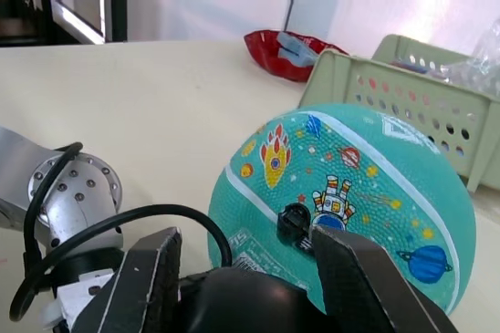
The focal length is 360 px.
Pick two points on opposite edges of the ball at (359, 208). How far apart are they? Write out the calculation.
Actual size ~ 15.9 cm
Edges: (210, 207), (473, 209)
Size in pixels = sqrt((473 - 210)**2 + (209 - 207)**2) = 263 px
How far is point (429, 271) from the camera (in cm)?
18.5
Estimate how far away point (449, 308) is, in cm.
20.0
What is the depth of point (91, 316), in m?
0.06
